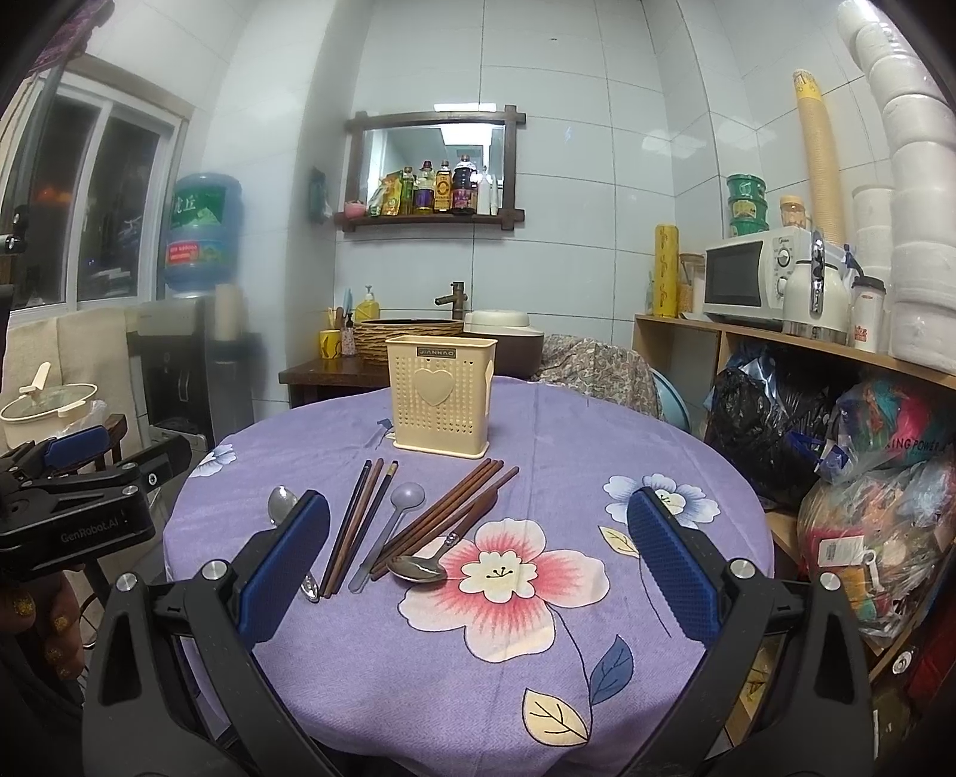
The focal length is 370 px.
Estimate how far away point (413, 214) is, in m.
1.304
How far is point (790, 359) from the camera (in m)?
0.625
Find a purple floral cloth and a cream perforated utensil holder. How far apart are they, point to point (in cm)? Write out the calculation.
Purple floral cloth: at (549, 657), depth ~ 18.4 cm
Cream perforated utensil holder: at (440, 379), depth ~ 47.3 cm
Difference in the image plane ~ 20.5 cm
Depth difference = 47.3 - 18.4 = 28.9 cm
Distance = sqrt(difference in the image plane**2 + depth difference**2) = sqrt(20.5**2 + 28.9**2) = 35.4 cm
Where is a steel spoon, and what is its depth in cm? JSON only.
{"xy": [410, 495], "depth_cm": 36.7}
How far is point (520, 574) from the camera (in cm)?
26.9
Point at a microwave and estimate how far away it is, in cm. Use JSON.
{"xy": [748, 271], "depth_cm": 78.6}
